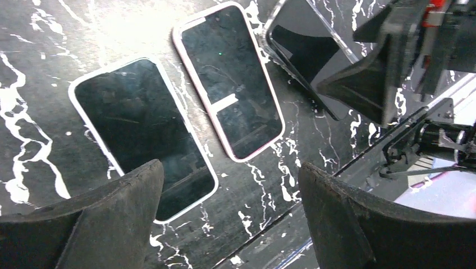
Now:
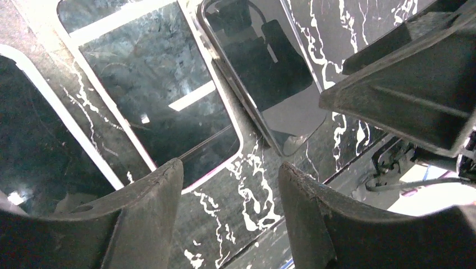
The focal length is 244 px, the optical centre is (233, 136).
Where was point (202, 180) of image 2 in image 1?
[253, 154]
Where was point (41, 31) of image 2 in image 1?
[165, 44]
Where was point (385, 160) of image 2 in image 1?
[394, 152]
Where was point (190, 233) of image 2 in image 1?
[243, 197]
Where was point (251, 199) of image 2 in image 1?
[288, 174]
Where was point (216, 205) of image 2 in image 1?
[263, 176]
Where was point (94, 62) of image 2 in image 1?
[196, 64]
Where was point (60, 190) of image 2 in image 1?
[168, 150]
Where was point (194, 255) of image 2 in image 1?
[245, 216]
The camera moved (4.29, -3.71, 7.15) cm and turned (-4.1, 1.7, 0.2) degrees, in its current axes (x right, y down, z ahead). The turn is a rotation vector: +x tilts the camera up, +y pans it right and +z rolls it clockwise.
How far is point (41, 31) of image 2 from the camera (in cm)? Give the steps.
Match in image 1: (165, 44)
Lens distortion: small
With the camera's turn undone = (165, 44) rotated by (4.1, -1.7, -0.2) degrees = (155, 23)
Parallax in x = 155 − 41 = 114 px
Pixels from centre = 155 − 233 = -78 px
Depth = (focal length × move right − pixels from centre × move ahead) ÷ parallax = (244 × 4.29 − (-78) × 7.15) ÷ 114 = (1046.76 − (-557.7)) ÷ 114 = 1604.46 ÷ 114 = 14.1 cm
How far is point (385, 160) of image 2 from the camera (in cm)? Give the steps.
Match in image 1: (394, 152)
Lens distortion: small
With the camera's turn undone = (394, 152) rotated by (4.1, -1.7, -0.2) degrees = (384, 134)
Parallax in y = 134 − 160 = -26 px
Pixels from centre = 134 − 136 = -2 px
Depth = (focal length × move down − pixels from centre × move ahead) ÷ parallax = (244 × (-3.71) − (-2) × 7.15) ÷ (-26) = (-905.24 − (-14.3)) ÷ (-26) = -890.94 ÷ (-26) = 34.3 cm
